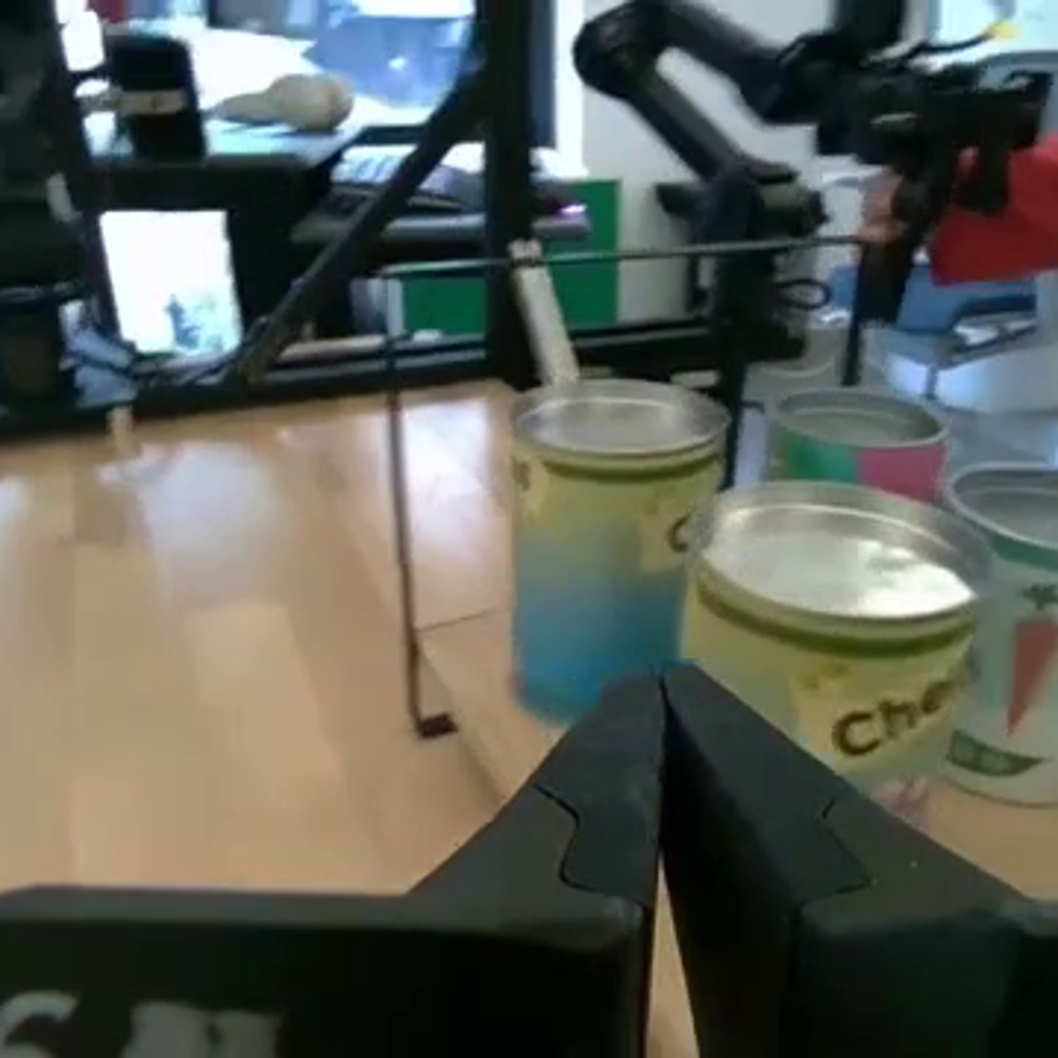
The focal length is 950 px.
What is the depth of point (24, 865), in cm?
31.7
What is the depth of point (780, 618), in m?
0.188
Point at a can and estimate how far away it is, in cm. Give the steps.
Position in the image: (833, 636)
Edges: (686, 597), (961, 662)
Span in pixels = sqrt((961 - 686)^2 + (662 - 597)^2) = 283 px
Real span: about 5.7 cm
Distance = focal length * real span / span in pixels = 950 * 5.7 / 283 = 19.1 cm
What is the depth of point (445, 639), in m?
0.363
